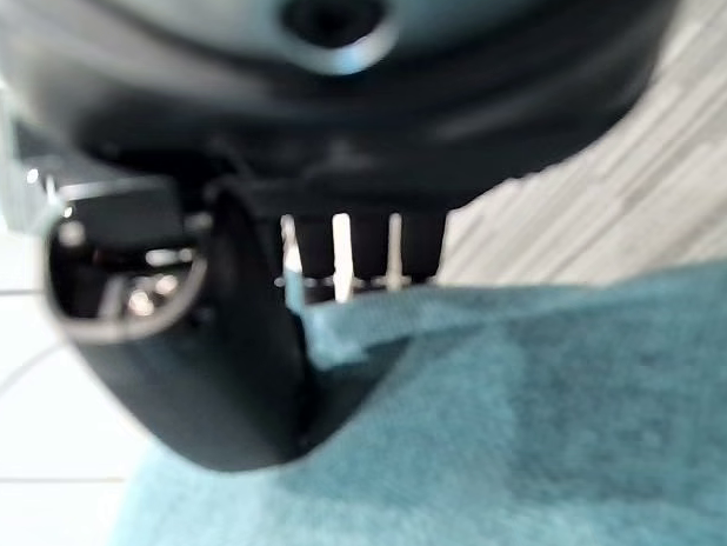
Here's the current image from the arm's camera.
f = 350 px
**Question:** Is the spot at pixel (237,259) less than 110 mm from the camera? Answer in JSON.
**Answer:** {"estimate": true}

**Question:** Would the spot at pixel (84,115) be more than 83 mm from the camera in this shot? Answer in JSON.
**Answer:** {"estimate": false}

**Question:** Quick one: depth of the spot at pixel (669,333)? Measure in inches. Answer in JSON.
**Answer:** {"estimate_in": 3.2}

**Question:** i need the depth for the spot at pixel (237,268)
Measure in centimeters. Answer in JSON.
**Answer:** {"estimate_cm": 6.0}

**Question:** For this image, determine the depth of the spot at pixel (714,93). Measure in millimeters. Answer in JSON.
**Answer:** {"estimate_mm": 600}

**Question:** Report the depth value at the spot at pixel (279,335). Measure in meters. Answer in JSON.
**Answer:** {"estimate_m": 0.073}

